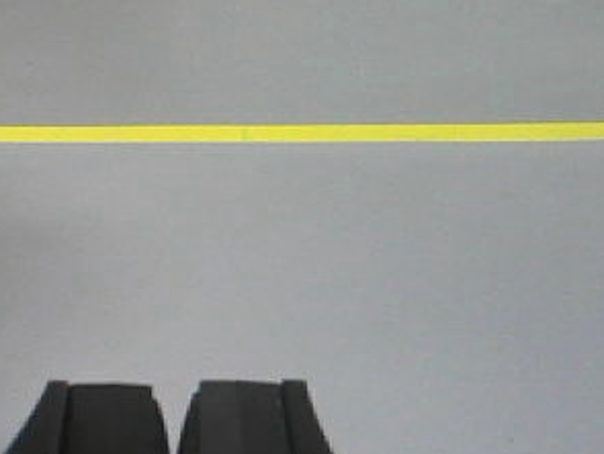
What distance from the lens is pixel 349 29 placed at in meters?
2.092

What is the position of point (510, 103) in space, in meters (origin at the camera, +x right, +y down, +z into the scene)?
(0.369, -0.223, 1.867)

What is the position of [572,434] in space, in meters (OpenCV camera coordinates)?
(0.316, 0.246, 1.265)

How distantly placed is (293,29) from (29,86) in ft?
1.828

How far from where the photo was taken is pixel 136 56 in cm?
201.1

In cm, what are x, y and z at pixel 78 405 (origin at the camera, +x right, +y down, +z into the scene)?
(-2.8, 2.3, 12.6)

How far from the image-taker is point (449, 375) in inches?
52.54

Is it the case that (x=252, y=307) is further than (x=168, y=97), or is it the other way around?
(x=168, y=97)

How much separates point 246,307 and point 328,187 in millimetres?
315

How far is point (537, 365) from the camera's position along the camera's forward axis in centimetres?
135.4

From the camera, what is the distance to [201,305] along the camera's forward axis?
1430mm

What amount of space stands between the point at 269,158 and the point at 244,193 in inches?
4.27

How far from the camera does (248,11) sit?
2166 mm

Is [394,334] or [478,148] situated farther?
[478,148]

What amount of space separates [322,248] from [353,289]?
0.328 ft

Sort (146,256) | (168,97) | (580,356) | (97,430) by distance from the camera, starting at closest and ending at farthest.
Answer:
(97,430)
(580,356)
(146,256)
(168,97)

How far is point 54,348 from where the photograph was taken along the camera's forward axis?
4.456 feet

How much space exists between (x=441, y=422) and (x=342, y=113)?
0.727m

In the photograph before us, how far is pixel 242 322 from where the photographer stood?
140.5 centimetres

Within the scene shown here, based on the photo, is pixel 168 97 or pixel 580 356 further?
pixel 168 97

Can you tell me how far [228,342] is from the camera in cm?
137.6

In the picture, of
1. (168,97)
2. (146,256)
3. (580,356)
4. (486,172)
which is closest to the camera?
(580,356)

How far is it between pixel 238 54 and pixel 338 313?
0.776m
